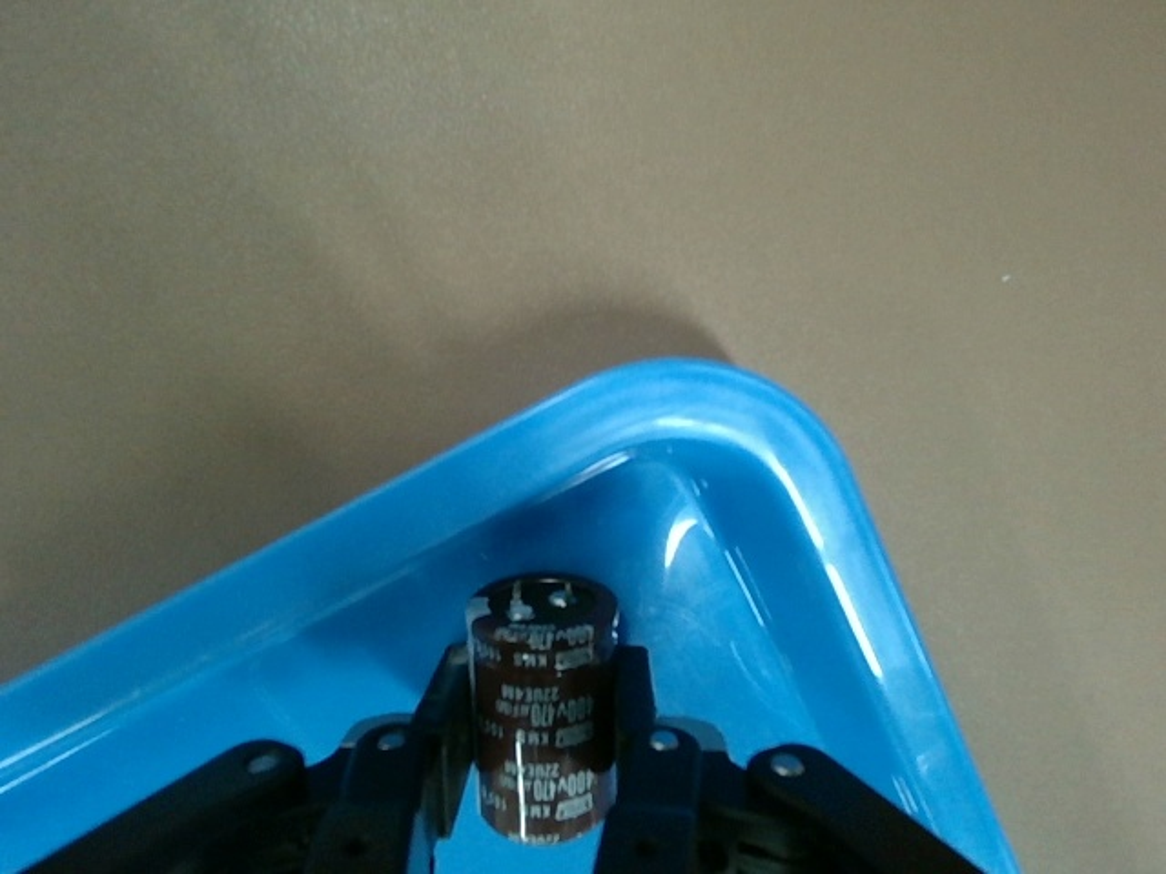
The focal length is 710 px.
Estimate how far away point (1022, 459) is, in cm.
16.2
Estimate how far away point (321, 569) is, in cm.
11.7
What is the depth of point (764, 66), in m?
0.137
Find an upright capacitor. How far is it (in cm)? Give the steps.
Pixel: (542, 727)
Opposite edges: (474, 710), (613, 710)
Apparent size = 613 - 474 = 139 px
Actual size ~ 2.7 cm
Depth = focal length * actual size / apparent size = 710 * 2.7 / 139 = 13.8 cm
